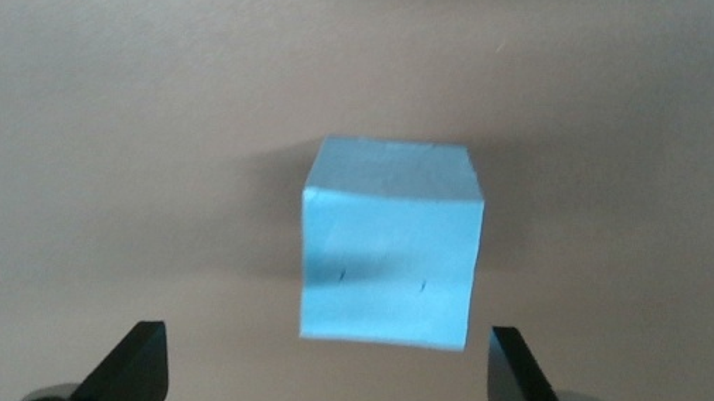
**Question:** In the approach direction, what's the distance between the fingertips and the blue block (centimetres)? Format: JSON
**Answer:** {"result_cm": 1.9}

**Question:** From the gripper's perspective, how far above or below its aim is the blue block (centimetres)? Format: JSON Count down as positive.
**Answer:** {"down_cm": -4.2}

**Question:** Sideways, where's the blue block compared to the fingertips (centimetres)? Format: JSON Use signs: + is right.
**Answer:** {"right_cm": 2.0}

